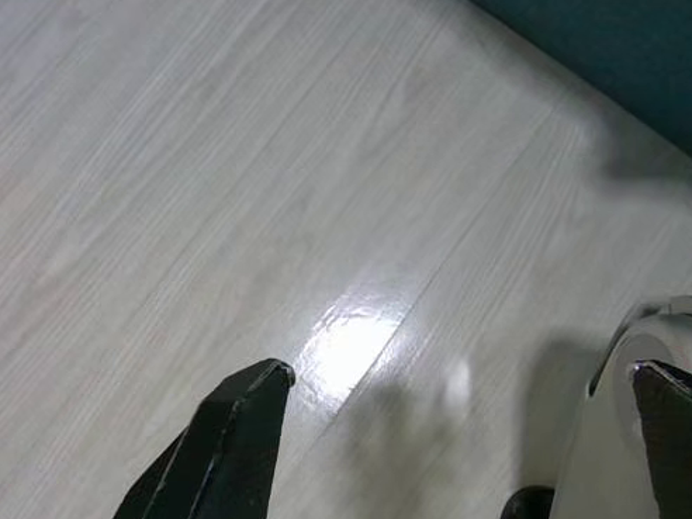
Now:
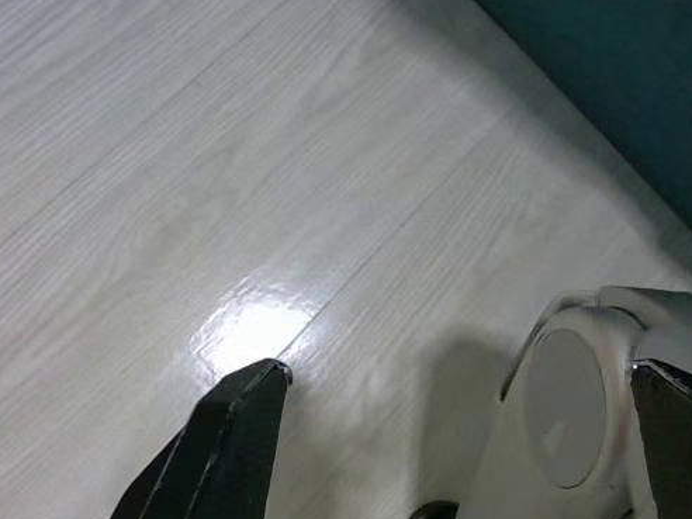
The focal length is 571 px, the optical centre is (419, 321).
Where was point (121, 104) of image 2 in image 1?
[212, 178]
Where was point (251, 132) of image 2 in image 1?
[319, 182]
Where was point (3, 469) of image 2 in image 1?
hidden
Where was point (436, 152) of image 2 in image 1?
[483, 169]
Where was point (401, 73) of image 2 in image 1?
[441, 103]
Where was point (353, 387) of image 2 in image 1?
[437, 390]
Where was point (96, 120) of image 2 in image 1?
[194, 195]
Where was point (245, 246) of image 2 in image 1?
[327, 281]
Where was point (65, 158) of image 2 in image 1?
[175, 231]
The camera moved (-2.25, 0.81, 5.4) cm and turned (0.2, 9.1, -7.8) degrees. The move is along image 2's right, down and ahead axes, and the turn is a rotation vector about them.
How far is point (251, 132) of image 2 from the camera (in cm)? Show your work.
Same point in image 1: (319, 182)
Lens distortion: small
Without the rotation = (319, 182) rotated by (-0.2, -9.1, 7.8) degrees = (243, 160)
Parallax in y = 160 - 132 = 28 px
Pixels from centre = 160 - 321 = -161 px
Depth = (focal length × move down - pixels from centre × move ahead) / parallax = (571 × 0.81 - (-161) × 5.4) / 28 = (462.51 - (-869.4)) / 28 = 1331.91 / 28 = 47.6 cm
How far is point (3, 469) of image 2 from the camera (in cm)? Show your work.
Same point in image 1: hidden, so can't triangulate
Depth by eye ≈ 41.3 cm
